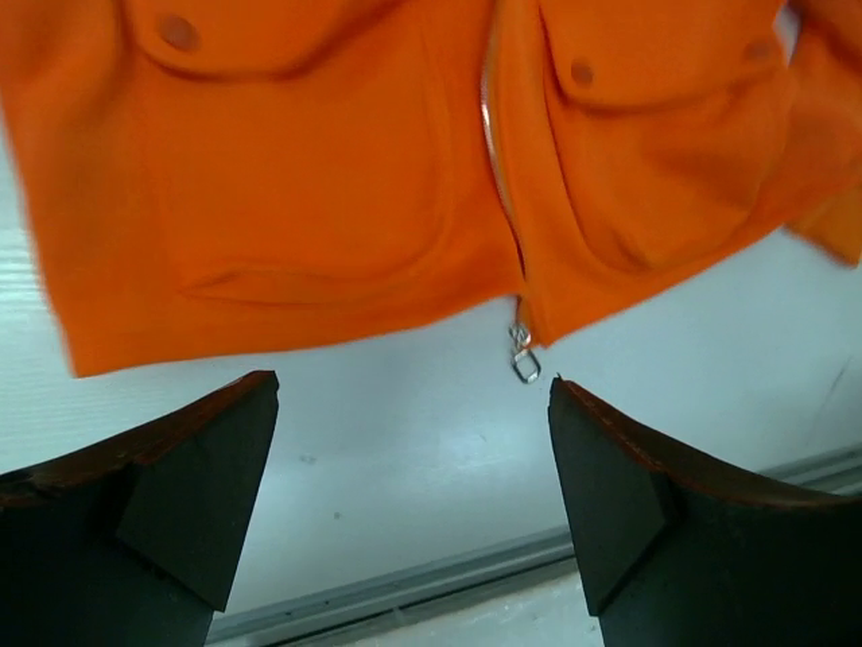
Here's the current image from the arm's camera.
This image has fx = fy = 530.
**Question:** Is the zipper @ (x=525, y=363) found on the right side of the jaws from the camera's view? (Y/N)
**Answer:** Y

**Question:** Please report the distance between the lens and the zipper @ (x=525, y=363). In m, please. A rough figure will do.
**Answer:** 0.35 metres

